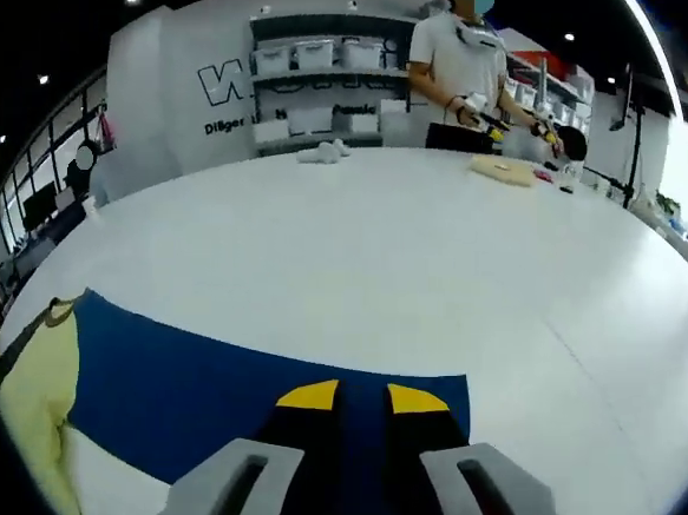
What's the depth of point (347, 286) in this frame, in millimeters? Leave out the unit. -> 220
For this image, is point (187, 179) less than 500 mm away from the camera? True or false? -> false
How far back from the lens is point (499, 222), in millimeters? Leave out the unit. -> 332
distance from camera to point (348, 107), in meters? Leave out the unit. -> 2.202
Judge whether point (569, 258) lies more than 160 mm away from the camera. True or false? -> true
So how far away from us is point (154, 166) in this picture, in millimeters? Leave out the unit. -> 965
